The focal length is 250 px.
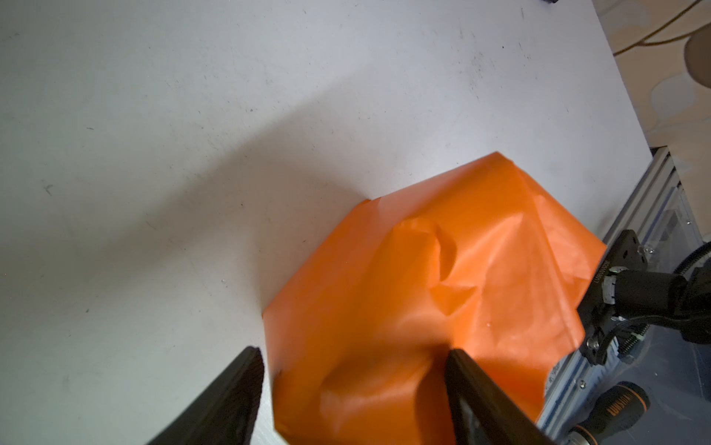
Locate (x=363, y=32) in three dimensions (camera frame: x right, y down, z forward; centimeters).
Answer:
(0.9, -16.7, 23.3)

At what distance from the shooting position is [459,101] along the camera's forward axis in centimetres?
27.2

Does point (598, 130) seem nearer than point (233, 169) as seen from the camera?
No

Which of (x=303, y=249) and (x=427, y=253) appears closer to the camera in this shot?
(x=427, y=253)

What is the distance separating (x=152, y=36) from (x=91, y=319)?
181mm

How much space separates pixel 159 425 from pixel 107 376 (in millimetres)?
44

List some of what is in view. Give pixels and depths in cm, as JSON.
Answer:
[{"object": "wrapping paper", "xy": [461, 270], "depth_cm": 9.4}]

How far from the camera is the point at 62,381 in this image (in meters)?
0.148

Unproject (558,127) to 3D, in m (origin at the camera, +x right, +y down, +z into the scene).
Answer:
(0.276, -0.120, 0.335)

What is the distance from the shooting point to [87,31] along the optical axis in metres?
0.160

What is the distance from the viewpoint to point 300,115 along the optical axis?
0.207 metres

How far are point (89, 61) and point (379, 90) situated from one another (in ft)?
0.688

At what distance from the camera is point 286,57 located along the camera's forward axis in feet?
0.673

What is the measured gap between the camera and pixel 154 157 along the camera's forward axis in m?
0.169

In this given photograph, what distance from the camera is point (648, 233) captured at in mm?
398

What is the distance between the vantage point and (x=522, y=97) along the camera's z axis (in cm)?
31.1

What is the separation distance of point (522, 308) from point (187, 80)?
0.241m

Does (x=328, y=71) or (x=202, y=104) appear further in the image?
(x=328, y=71)
